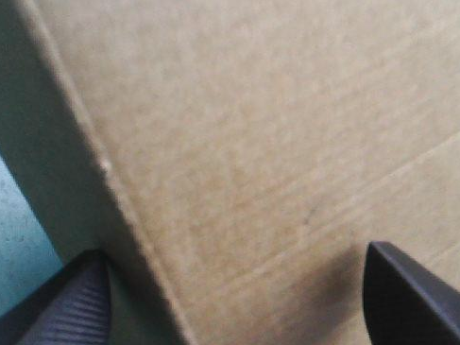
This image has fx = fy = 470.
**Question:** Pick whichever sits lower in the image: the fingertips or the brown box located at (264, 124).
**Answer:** the fingertips

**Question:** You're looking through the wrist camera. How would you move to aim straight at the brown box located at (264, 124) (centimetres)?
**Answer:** 0.5 centimetres to the right, then 4.3 centimetres up

